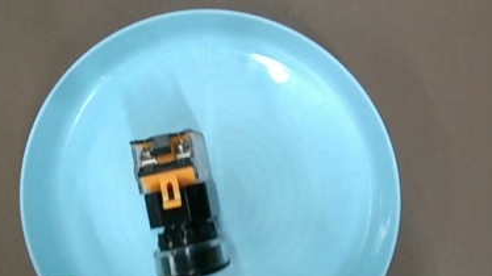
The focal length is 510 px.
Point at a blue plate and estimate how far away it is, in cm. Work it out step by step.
Position in the image: (300, 149)
Endpoints: (21, 199), (399, 199)
Size in the image = 399 - 21 = 378 px
Physical size ≈ 18.5 cm
Distance from the camera = focal length × physical size / size in the image = 510 × 18.5 / 378 = 25.0 cm
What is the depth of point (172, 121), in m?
0.26
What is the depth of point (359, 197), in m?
0.26
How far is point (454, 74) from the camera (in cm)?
25.7
